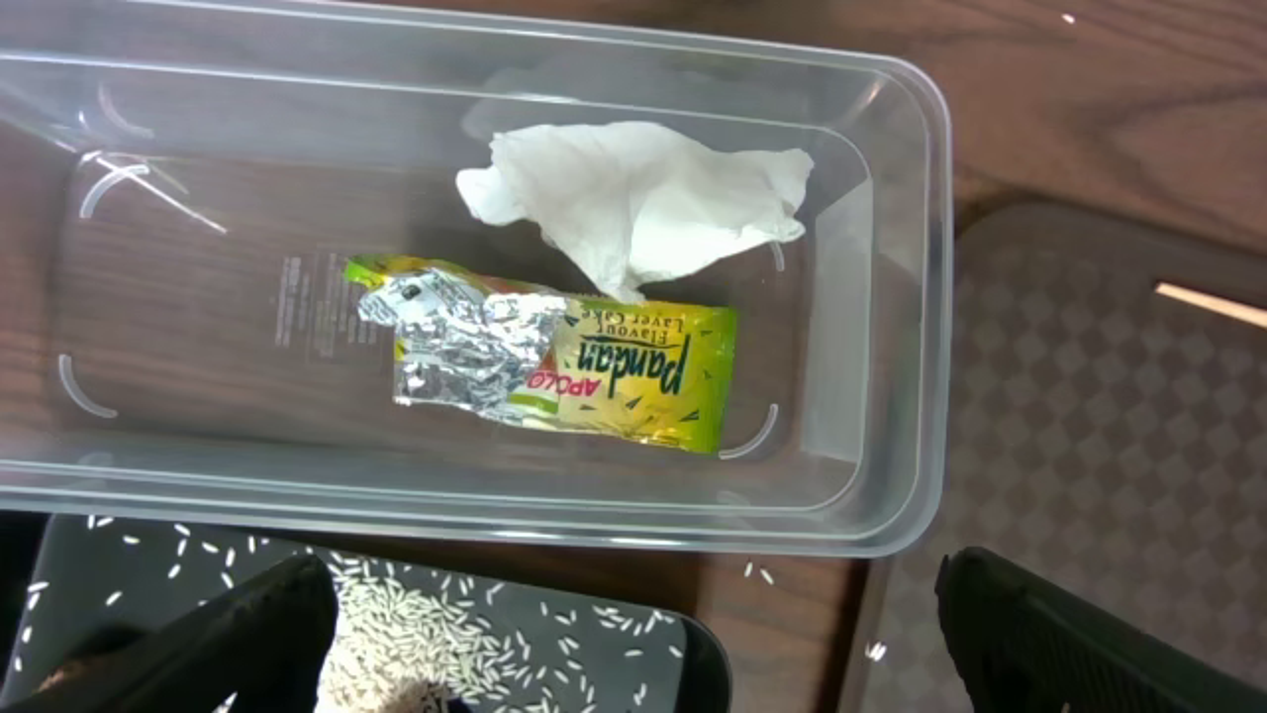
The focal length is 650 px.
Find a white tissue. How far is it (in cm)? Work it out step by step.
Location: (648, 204)
Edge pixels: (457, 179), (788, 240)
Span in the image = √((788 - 457)² + (240 - 179)²) = 337 px
True span ≈ 11.3 cm
Depth = focal length · true span / span in the image = 650 · 11.3 / 337 = 21.8 cm
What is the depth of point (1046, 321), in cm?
26.7
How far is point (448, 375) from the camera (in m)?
0.228
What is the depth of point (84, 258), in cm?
25.4
